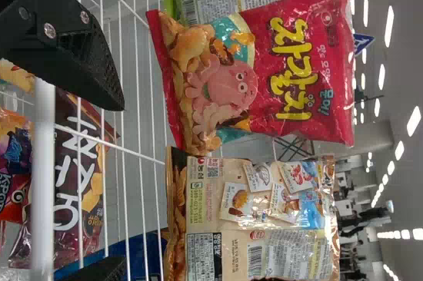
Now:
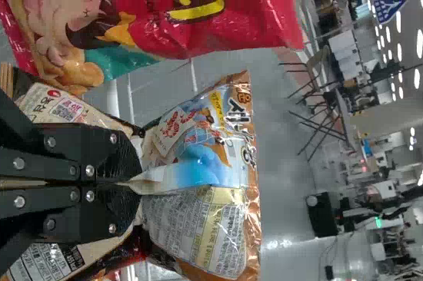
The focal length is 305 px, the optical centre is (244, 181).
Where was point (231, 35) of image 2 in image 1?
[311, 132]
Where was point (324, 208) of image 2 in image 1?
hidden
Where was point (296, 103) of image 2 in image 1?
hidden
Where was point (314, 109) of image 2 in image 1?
hidden
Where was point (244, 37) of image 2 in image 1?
[319, 134]
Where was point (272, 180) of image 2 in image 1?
hidden
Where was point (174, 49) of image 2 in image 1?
[272, 134]
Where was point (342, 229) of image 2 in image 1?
hidden
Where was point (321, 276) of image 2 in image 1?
out of view
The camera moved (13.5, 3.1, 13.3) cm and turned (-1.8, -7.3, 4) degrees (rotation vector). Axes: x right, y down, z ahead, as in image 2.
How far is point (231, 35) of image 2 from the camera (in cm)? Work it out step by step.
Same point in image 1: (311, 132)
Lens distortion: small
Without the rotation = (311, 132) rotated by (1.8, 7.3, -4) degrees = (350, 114)
Shift in x = 350 - 231 = 119 px
Pixels from centre = 350 - 244 = 106 px
Depth = (focal length · move right - pixels from centre · move ahead) / shift = (305 · 13.5 - 106 · 13.3) / 119 = (4117.5 - 1409.8) / 119 = 2707.7 / 119 = 22.8 cm
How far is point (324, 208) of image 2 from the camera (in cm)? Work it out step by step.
Same point in image 1: hidden, so can't triangulate
Estimated depth ≈ 376.4 cm
